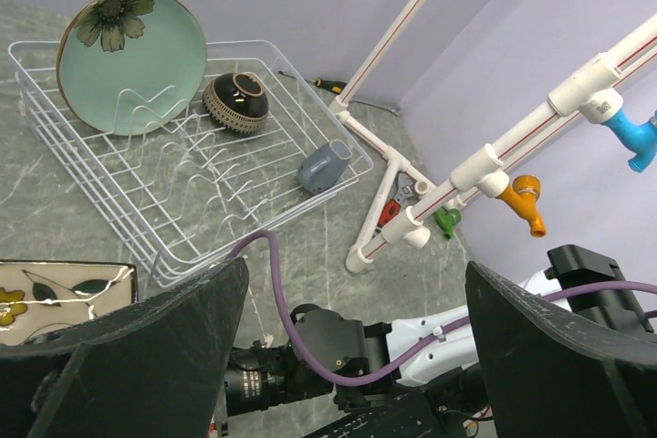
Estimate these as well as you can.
**Question:** The cream floral square plate @ x=46, y=296, left or right of the fingertips, and how much? Answer in a sentence.
**Answer:** That's 31.1 cm to the left.

**Question:** What is the remaining forward travel for the fingers to reach the cream floral square plate @ x=46, y=296? Tell me briefly.
**Answer:** Around 9.9 cm to go.

